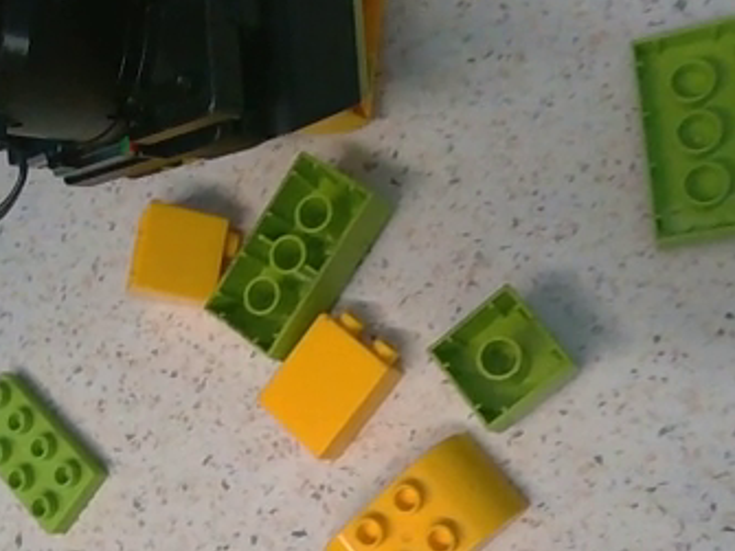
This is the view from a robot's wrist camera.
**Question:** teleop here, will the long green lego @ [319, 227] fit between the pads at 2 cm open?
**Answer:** No

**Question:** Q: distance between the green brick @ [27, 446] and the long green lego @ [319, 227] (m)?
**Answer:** I'd say 0.146 m.

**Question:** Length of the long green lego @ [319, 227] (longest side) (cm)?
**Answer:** It's about 6.3 cm long.

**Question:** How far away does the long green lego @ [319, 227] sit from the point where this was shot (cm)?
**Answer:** Looks like 29.3 cm.

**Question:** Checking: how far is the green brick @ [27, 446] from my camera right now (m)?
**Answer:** Close to 0.338 m.

